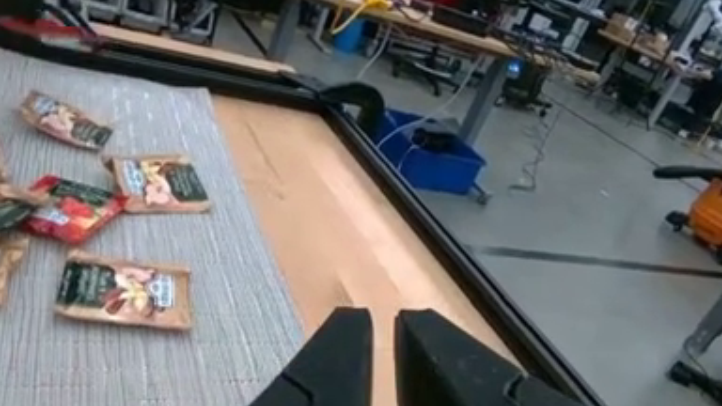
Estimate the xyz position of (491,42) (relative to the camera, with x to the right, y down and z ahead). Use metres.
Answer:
(0.616, -0.764, 2.951)

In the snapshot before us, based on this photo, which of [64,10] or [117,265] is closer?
[117,265]

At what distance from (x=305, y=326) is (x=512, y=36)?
3.094 metres

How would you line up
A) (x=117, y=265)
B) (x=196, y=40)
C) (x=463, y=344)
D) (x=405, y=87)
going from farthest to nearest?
(x=405, y=87)
(x=196, y=40)
(x=117, y=265)
(x=463, y=344)

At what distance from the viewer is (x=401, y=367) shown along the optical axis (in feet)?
0.313

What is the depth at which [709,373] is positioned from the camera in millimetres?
2450

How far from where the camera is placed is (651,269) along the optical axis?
10.390ft

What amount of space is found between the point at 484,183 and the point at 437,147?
1.440ft

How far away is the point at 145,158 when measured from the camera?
0.506 meters

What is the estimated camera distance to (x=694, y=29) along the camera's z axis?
5065 millimetres

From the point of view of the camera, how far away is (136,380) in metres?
0.305

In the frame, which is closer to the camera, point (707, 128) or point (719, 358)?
point (719, 358)

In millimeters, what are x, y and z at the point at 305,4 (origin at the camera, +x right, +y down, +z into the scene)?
(-265, -930, 2856)

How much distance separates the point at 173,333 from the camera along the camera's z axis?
345 millimetres

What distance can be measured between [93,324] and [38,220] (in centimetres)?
9.2

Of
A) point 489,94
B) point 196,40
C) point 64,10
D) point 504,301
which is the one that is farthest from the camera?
point 489,94

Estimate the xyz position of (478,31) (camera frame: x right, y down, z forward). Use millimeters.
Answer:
(561, -829, 2989)

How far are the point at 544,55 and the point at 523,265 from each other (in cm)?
114.7

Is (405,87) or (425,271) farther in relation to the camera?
(405,87)

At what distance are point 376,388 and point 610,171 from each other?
14.930ft

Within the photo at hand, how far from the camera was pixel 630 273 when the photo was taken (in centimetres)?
304.4

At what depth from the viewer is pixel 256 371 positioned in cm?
34.4

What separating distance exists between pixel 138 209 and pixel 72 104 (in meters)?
0.182
